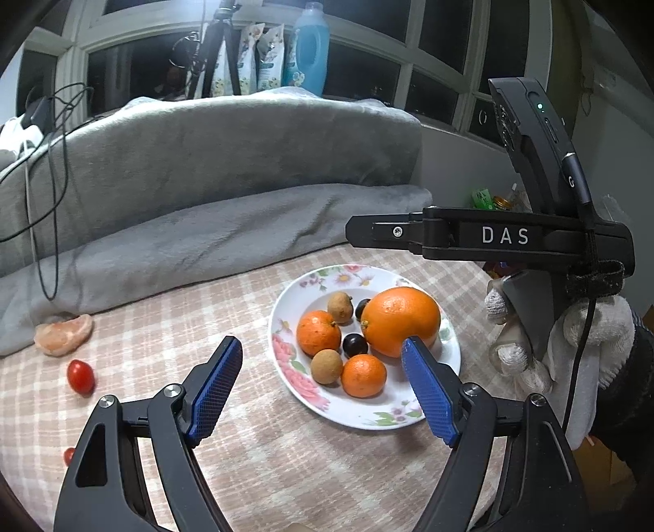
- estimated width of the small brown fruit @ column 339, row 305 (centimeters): 2.5
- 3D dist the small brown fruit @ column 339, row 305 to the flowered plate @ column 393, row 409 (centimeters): 10.9
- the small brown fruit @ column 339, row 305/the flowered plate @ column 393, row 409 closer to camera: flowered plate
